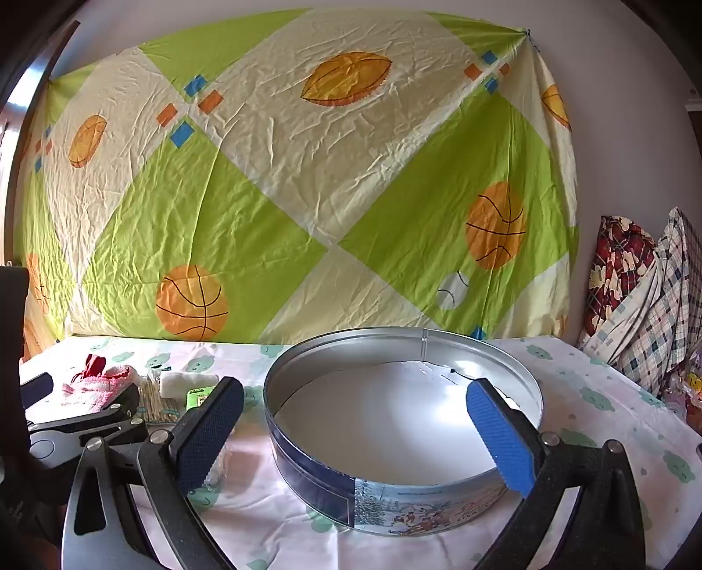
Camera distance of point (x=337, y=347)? Around 351 mm.
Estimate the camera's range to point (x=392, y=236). Around 425 mm.
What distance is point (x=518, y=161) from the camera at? Around 390 mm.
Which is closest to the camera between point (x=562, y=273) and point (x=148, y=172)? Point (x=148, y=172).
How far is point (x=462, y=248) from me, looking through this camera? Around 435 mm.
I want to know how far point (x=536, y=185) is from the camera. Around 400 mm.
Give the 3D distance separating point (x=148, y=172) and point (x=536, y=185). Around 712 mm.
